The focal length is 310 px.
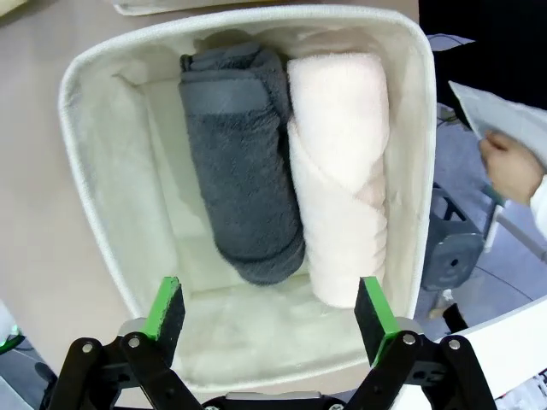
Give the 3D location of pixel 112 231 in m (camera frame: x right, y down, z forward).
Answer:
(-0.108, 0.014, 0.187)

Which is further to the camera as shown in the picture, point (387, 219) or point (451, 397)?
point (387, 219)

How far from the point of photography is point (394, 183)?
0.779ft

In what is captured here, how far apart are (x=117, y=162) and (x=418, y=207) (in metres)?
0.217

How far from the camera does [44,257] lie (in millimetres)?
307

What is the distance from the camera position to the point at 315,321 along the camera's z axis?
0.303 meters

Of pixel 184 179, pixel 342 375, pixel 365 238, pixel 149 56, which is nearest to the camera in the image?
pixel 149 56

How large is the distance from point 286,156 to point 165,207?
13.8 centimetres

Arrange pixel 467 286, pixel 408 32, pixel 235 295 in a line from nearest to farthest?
pixel 408 32 < pixel 235 295 < pixel 467 286

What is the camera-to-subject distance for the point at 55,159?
258 mm

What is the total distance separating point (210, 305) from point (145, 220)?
0.430ft

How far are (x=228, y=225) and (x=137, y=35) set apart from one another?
5.79 inches

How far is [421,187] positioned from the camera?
0.631 ft

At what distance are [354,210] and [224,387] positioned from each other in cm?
18.9

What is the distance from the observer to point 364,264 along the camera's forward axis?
0.816 feet

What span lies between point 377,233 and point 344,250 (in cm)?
3.1

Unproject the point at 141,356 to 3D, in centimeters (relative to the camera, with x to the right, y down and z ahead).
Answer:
(-4.0, 4.4, 8.1)

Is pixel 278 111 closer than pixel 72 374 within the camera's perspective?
No

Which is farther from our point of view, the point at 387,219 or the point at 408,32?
the point at 387,219

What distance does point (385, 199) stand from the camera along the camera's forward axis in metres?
0.257

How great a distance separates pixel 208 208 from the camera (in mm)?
233

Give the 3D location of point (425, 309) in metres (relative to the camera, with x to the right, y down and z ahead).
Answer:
(0.923, 0.602, 1.677)

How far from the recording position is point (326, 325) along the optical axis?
0.967ft
